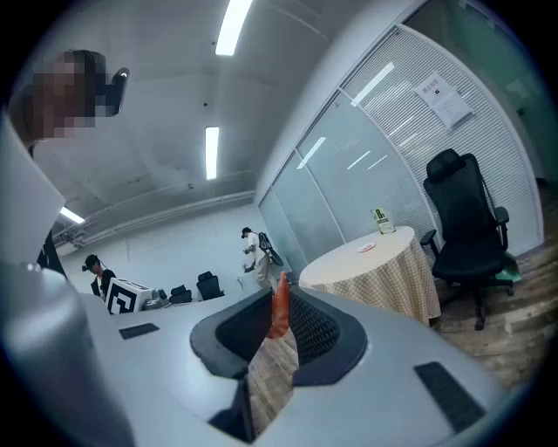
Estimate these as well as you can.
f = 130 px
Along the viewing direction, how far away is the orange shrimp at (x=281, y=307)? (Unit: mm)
The camera is 99 mm from the orange shrimp at (x=281, y=307).
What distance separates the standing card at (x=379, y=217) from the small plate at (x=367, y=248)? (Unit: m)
Approximately 0.340 m.
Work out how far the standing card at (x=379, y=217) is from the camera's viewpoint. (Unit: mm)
The depth is 1009 mm.
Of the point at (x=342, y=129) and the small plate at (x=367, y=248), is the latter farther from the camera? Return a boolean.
False
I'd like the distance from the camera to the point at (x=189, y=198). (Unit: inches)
125.4 in or so.
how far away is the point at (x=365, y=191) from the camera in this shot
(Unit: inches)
Roughly 52.8 in.
